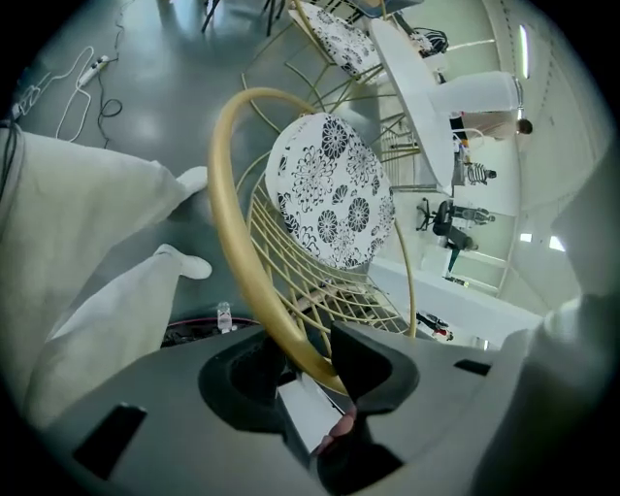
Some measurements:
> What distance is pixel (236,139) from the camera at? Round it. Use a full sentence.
In this image, the depth of pixel (236,139) is roughly 56 centimeters.
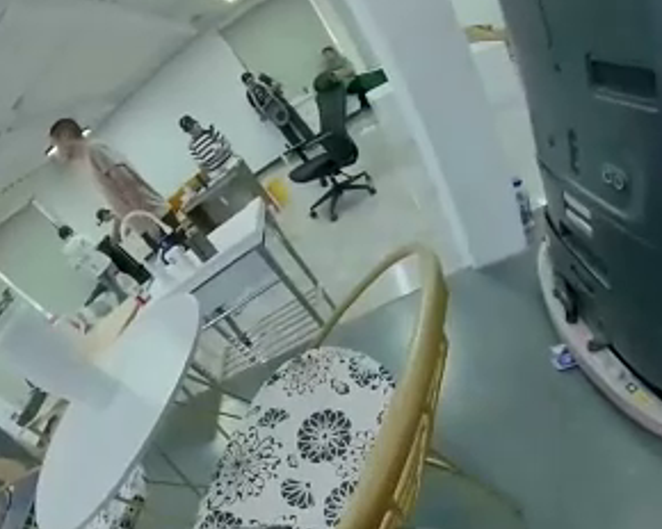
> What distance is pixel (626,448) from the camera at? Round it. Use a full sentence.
In this image, the depth of pixel (626,448) is roughly 52 centimeters.
